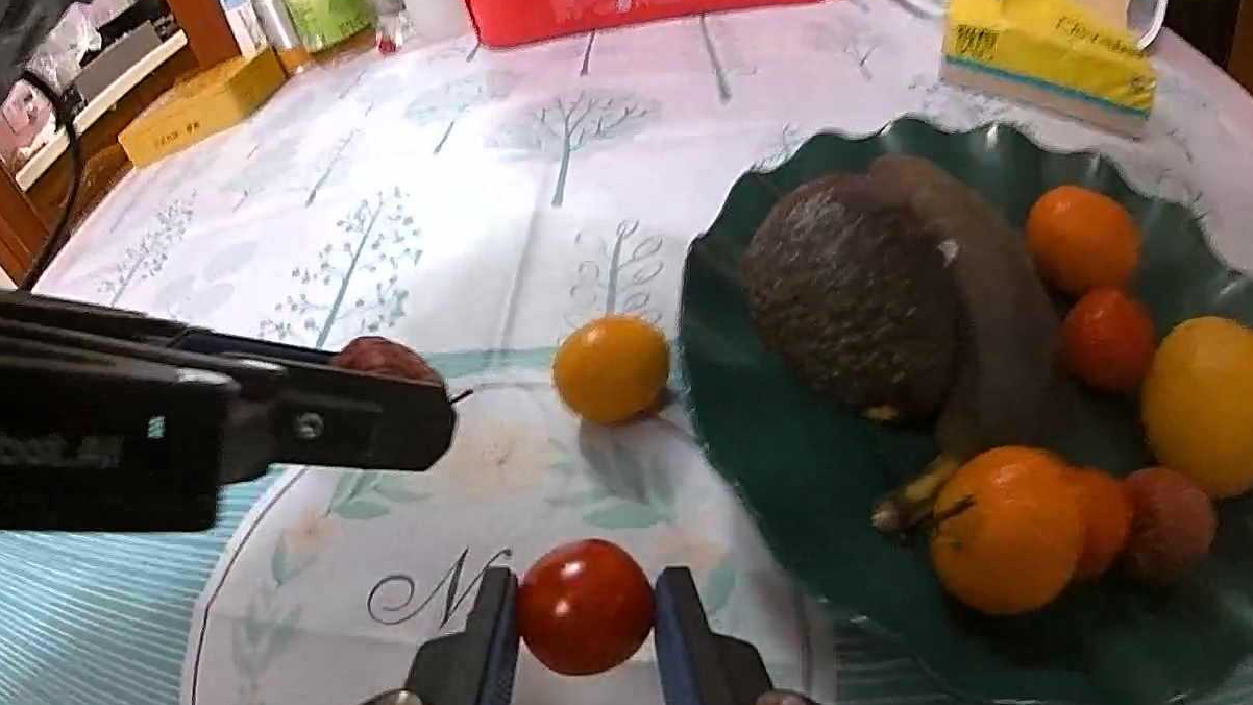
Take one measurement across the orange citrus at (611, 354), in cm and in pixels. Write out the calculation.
Physical span ≈ 3.3 cm
Edge pixels: (611, 314), (611, 426)
Span in pixels = 426 - 314 = 112 px
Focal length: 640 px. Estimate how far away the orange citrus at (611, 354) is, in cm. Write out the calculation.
Depth = focal length · physical span / span in pixels = 640 · 3.3 / 112 = 18.9 cm
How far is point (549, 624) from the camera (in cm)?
11.2
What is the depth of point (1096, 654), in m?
0.11
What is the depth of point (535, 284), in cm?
25.0
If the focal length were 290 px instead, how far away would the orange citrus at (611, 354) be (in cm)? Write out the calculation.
Depth = focal length · physical span / span in pixels = 290 · 3.3 / 112 = 8.5 cm
